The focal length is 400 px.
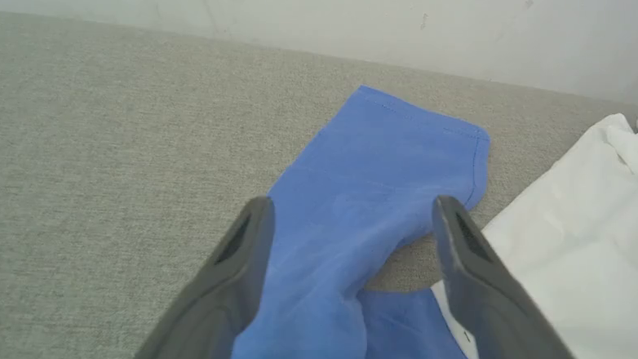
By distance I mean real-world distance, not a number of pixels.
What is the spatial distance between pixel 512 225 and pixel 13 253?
0.23 m

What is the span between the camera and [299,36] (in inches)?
20.19

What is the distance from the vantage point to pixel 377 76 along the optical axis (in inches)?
13.50

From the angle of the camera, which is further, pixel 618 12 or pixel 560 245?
pixel 618 12

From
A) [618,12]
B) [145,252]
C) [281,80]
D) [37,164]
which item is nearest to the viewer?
[145,252]

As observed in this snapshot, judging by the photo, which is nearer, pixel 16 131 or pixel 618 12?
pixel 16 131

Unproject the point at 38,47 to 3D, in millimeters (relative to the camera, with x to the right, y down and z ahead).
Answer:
(-205, -97, 309)

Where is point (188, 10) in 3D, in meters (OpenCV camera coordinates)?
(-0.158, -0.206, 0.494)

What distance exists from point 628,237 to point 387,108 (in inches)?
6.67

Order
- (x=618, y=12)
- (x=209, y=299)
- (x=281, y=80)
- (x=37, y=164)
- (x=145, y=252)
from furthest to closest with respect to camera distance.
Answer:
(x=618, y=12)
(x=281, y=80)
(x=37, y=164)
(x=145, y=252)
(x=209, y=299)

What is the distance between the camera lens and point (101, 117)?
250 mm

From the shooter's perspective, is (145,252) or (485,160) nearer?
(145,252)

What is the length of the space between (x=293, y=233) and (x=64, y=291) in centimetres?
9.2

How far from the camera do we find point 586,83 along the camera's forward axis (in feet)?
1.78

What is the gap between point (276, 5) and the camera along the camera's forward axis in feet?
1.59

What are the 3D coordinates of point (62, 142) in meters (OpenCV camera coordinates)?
(-0.138, -0.020, 0.231)

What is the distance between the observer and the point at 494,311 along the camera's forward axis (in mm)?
70

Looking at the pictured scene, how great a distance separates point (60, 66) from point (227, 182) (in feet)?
0.56

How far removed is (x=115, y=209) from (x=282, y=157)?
8.7 centimetres

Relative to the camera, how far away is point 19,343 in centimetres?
15.6

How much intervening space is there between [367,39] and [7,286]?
0.45 m

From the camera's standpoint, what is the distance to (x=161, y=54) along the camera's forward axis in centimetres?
32.3

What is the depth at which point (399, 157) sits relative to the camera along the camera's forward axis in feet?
0.81
